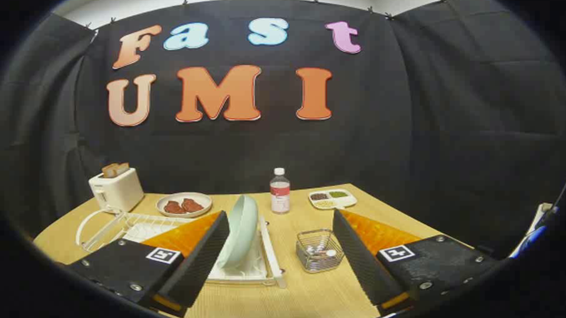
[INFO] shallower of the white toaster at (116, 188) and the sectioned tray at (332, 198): the white toaster
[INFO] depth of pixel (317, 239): 16.2 in
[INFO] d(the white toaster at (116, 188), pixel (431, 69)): 53.1 in
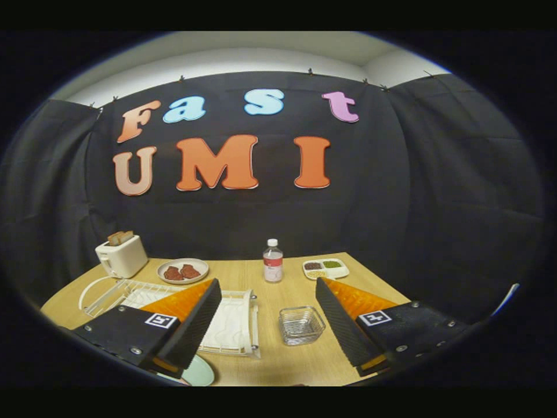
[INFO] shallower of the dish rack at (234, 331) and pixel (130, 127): the dish rack at (234, 331)
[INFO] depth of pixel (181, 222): 28.8 in
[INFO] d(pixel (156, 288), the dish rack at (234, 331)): 12.8 in
